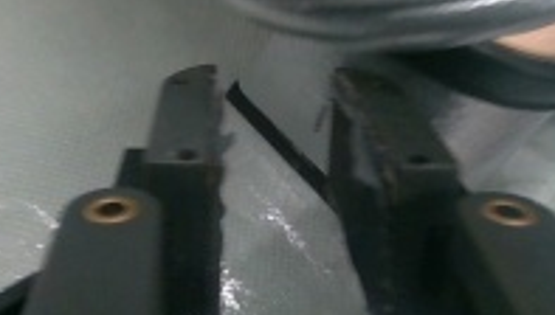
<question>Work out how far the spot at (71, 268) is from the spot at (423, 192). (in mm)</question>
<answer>about 47 mm</answer>
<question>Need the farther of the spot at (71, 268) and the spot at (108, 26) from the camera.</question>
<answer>the spot at (108, 26)</answer>
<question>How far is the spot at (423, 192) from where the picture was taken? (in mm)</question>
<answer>about 86 mm</answer>
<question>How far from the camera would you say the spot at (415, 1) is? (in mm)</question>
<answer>about 102 mm</answer>
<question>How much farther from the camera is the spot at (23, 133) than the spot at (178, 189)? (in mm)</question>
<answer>about 223 mm</answer>
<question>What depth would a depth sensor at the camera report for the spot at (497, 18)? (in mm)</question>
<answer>about 102 mm</answer>
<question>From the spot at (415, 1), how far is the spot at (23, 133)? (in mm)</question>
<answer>about 258 mm</answer>
